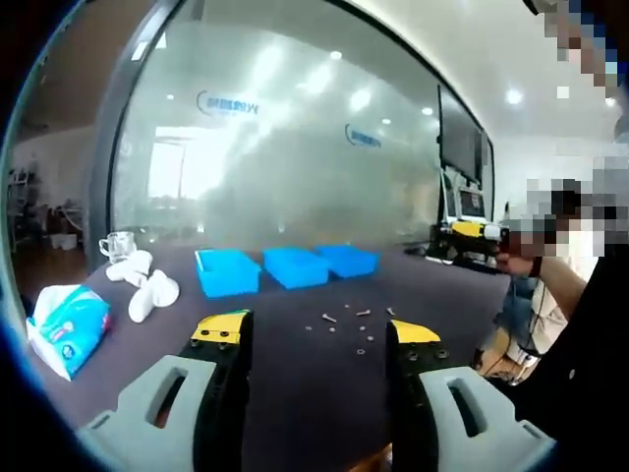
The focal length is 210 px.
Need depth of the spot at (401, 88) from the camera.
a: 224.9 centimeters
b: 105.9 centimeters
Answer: b
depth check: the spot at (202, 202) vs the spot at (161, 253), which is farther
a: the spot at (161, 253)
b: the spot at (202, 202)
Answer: b
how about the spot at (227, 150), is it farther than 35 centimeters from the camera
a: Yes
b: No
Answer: a
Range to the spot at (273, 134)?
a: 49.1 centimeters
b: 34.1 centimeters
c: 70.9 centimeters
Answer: c
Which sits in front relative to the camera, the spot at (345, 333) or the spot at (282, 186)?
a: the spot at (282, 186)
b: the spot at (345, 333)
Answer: b
